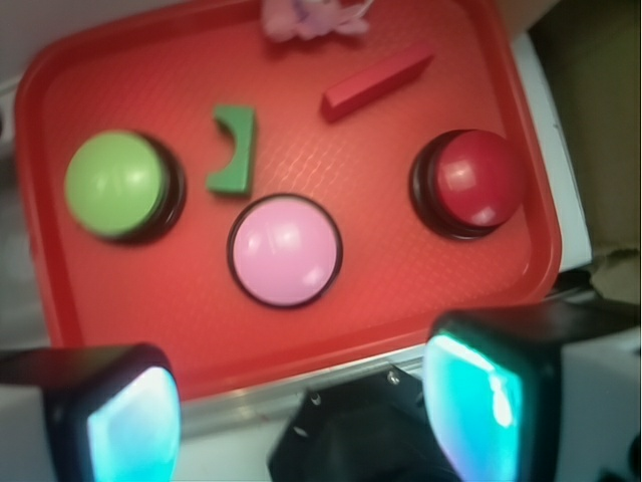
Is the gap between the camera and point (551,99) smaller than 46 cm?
yep
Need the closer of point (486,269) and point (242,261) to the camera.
point (242,261)
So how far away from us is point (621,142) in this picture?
23.8 cm
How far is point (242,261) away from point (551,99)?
30.5 cm
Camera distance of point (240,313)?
25.4 cm
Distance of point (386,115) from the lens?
26.5 cm
